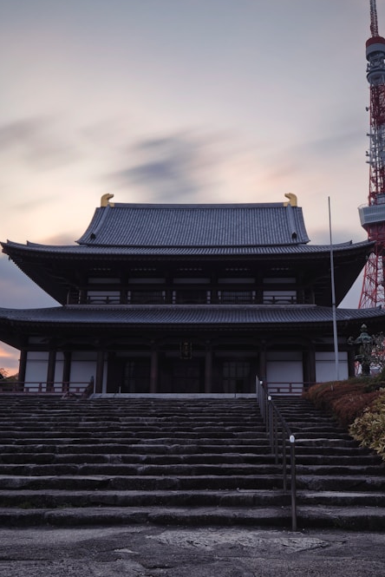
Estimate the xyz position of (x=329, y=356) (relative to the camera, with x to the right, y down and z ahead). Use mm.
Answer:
(6350, 3121, 25892)

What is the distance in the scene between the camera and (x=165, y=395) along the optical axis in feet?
76.3

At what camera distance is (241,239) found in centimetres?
3264

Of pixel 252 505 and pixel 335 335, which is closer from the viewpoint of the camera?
pixel 252 505

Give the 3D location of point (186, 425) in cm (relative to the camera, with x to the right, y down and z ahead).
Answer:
(-11, 320, 1339)

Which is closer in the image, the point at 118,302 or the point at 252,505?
the point at 252,505

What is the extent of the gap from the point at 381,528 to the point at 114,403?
12543 millimetres

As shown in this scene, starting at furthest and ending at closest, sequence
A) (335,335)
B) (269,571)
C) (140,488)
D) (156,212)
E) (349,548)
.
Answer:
(156,212)
(335,335)
(140,488)
(349,548)
(269,571)

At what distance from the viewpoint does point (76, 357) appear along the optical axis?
27.2 m

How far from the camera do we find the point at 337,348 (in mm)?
25581

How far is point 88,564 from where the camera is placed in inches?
203

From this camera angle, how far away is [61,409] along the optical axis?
654 inches

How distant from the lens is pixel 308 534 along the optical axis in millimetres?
6505

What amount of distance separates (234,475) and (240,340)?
17107mm

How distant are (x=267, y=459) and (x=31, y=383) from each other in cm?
1803

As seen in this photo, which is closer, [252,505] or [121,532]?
[121,532]

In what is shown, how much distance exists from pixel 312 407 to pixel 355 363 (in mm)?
10895

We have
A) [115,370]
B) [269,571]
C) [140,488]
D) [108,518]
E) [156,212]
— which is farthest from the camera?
[156,212]

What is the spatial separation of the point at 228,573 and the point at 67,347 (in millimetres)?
23011

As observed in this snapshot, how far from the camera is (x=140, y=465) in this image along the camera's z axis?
1004 centimetres

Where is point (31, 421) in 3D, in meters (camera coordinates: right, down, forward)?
(-3.96, 3.28, 14.49)

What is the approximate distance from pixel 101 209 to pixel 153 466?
27.7 m

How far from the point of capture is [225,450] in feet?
35.6
